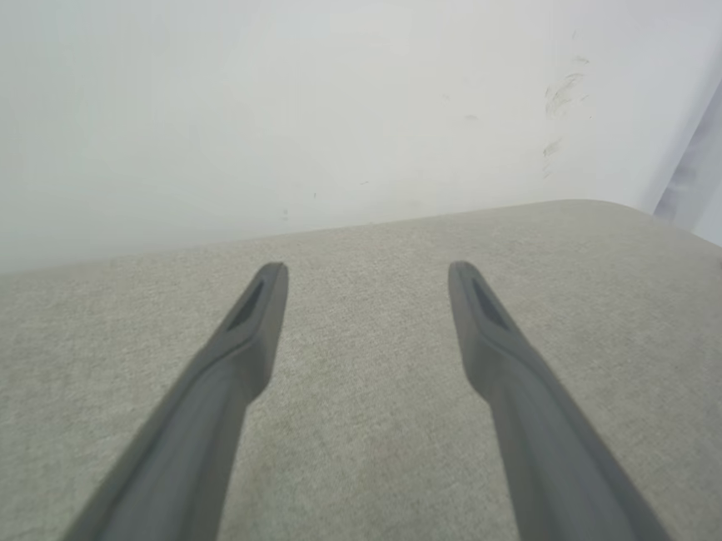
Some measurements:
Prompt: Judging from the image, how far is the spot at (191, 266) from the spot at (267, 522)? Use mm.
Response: ~195 millimeters

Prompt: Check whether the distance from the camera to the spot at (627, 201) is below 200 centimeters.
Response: yes

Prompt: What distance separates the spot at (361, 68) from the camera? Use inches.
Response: ~18.3 inches

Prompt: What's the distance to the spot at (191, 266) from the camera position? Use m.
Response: ~0.299 meters

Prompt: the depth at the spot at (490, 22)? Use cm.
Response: ~50.7 centimeters

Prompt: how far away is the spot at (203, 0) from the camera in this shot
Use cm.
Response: ~36.5 centimeters

